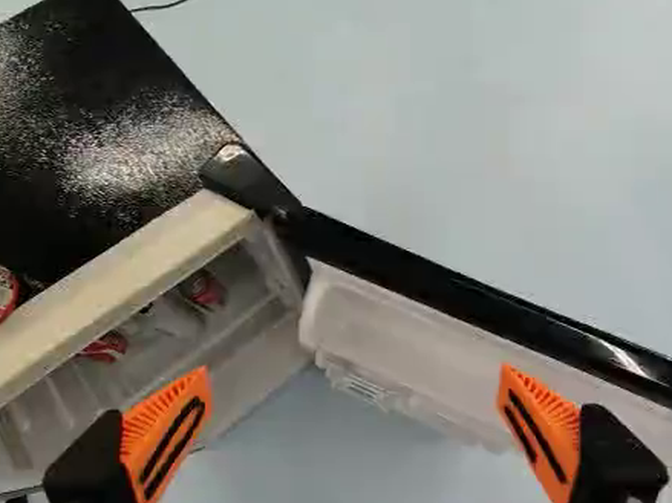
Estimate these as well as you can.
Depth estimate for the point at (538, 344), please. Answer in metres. Approx. 0.289 m.
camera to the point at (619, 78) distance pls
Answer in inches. Approx. 59.2 in.
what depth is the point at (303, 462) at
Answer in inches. Approx. 37.0 in.
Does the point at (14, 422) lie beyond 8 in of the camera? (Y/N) Y.
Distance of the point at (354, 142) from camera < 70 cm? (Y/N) N.
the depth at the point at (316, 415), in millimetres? Approx. 990 mm.
